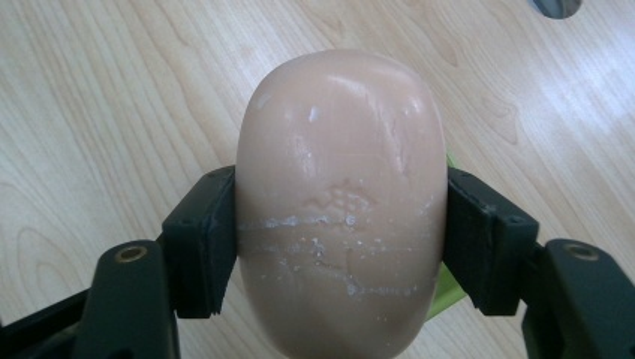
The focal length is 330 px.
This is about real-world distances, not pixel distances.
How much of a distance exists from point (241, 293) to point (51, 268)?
104mm

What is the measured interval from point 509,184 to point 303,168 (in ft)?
0.62

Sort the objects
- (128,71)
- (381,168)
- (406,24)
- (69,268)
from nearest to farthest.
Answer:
(381,168) < (69,268) < (128,71) < (406,24)

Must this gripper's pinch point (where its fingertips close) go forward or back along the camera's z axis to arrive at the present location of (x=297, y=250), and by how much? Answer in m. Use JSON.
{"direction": "back", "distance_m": 0.030}

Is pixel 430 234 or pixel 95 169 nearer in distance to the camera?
pixel 430 234

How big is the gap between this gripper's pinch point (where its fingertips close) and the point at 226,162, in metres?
0.11

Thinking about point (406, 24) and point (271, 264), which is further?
point (406, 24)

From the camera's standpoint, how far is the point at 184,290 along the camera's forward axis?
72 mm

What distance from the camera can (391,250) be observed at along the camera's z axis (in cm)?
8.1

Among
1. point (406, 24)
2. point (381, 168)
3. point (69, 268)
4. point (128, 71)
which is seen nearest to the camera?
point (381, 168)

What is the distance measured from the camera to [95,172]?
0.613 feet

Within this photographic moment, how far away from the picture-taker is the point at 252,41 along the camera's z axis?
0.21m

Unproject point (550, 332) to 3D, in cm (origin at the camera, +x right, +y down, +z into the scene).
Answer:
(4.6, 3.0, 6.4)

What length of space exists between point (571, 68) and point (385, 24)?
0.14 meters

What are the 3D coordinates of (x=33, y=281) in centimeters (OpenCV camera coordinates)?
(-15.3, 5.5, 17.4)

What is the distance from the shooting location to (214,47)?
207 mm

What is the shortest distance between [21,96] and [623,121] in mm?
397

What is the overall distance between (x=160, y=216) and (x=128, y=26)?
4.84 inches

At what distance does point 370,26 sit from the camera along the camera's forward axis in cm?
22.2

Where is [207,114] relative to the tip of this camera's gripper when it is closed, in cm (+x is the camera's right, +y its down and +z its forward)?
(-7.6, -4.9, 8.7)

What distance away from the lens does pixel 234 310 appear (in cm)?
18.2

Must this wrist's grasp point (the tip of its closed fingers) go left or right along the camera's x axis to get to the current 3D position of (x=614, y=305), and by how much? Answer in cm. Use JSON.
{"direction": "right", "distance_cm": 4.0}

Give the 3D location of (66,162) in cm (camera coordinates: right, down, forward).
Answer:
(-14.4, -1.0, 18.6)

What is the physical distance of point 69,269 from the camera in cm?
17.7

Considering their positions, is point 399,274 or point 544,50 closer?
point 399,274

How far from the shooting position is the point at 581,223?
0.21m

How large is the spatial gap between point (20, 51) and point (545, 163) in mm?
341
